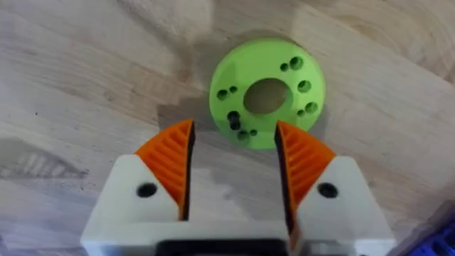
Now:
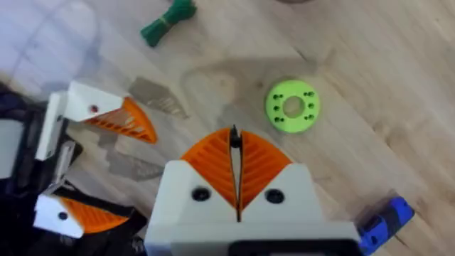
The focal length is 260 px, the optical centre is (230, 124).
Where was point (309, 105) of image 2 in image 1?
[300, 86]
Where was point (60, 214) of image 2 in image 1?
out of view
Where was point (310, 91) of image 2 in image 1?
[292, 57]
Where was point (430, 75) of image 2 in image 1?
out of view
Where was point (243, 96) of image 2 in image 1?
[164, 107]
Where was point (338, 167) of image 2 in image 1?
[385, 165]
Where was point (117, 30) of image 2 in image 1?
out of view
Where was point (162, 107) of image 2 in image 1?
[32, 172]
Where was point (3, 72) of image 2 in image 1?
out of view
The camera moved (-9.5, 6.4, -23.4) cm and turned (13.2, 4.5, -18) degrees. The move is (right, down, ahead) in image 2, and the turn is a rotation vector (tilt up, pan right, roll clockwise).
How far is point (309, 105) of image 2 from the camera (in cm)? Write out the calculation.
Match in image 1: (300, 86)
Lens distortion: small
Corrected for the turn = (300, 86) rotated by (-13.2, -4.5, 18) degrees = (278, 165)
Parallax in y = 165 - 105 = 60 px
Pixels from centre = 165 - 124 = 41 px
Depth = (focal length * move down - pixels from centre * move ahead) / parallax = (260 * 6.4 - 41 * (-23.4)) / 60 = (1664 - (-959.4)) / 60 = 2623.4 / 60 = 43.7 cm
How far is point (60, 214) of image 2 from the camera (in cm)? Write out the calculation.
Match in image 1: out of view, so can't triangulate
Estimated depth ~ 29.5 cm
